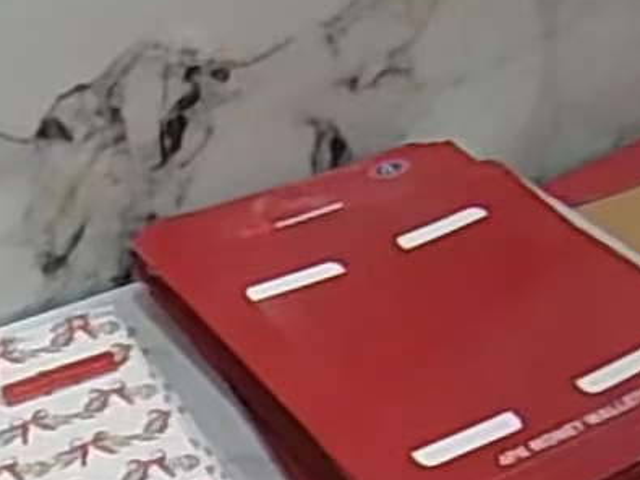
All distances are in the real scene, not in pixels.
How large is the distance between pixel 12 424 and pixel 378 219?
0.23m

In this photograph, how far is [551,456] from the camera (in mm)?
568

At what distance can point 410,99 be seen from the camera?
785 mm

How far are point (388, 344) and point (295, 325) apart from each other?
0.152 ft

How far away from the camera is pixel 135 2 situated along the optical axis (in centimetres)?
64.3

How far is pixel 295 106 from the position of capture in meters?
0.74

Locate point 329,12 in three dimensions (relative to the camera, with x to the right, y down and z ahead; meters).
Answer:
(0.004, -0.127, 0.721)

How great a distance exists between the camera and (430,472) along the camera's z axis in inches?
21.93

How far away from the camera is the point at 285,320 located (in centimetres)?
63.9

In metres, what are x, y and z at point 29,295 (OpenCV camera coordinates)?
(-0.161, 0.031, 0.692)

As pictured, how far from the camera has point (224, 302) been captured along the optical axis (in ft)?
2.12

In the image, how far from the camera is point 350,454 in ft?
1.86

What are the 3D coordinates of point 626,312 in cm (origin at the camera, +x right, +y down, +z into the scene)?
(15.0, 3.6, 65.7)

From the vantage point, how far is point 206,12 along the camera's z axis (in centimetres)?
67.0

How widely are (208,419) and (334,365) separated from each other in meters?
0.07
